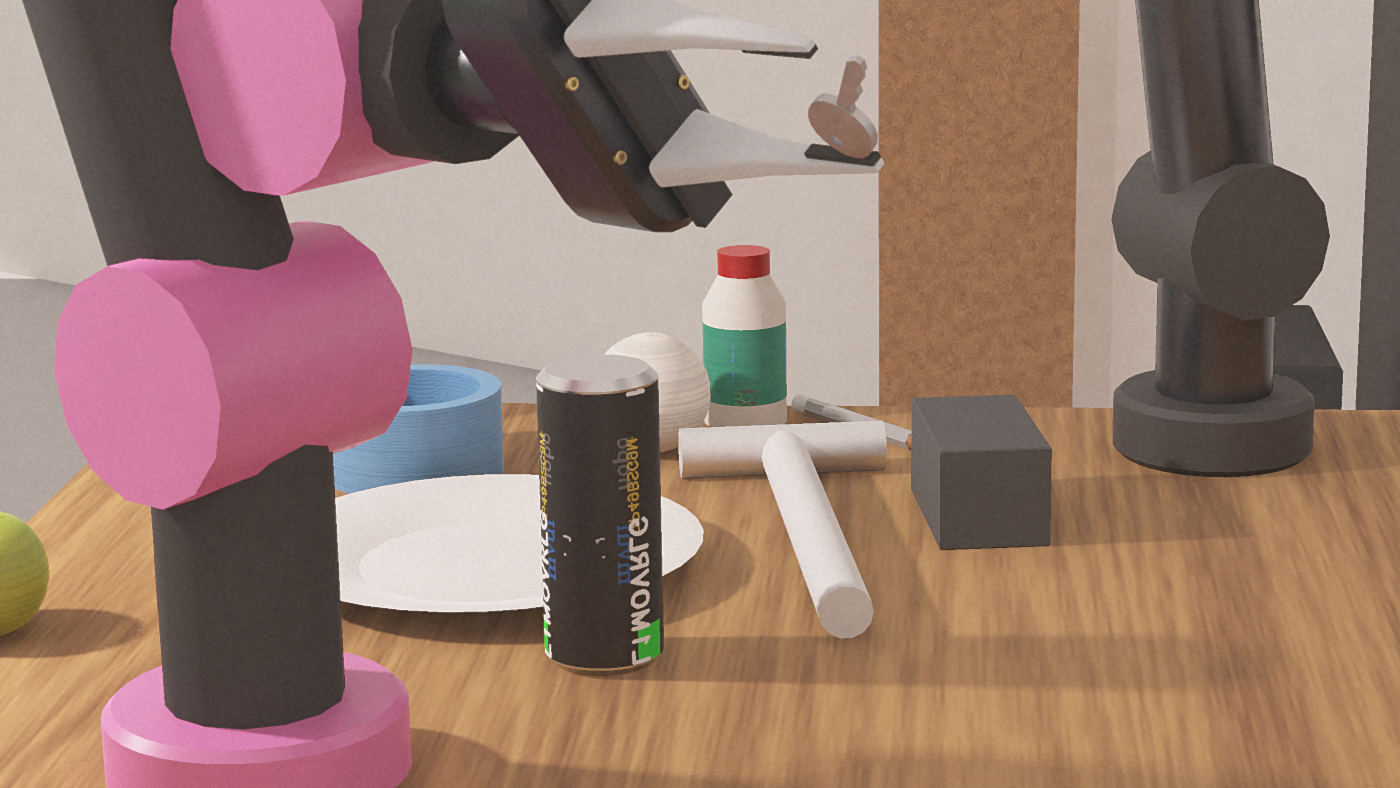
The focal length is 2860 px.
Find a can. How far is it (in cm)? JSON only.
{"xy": [600, 513], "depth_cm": 122.9}
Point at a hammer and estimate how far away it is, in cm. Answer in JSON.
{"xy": [801, 497], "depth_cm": 141.8}
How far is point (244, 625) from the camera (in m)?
1.095
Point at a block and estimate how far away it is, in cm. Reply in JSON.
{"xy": [980, 472], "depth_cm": 140.3}
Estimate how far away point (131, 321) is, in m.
1.059
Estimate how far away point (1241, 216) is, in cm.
149.1
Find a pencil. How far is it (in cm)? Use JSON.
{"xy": [845, 415], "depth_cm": 162.1}
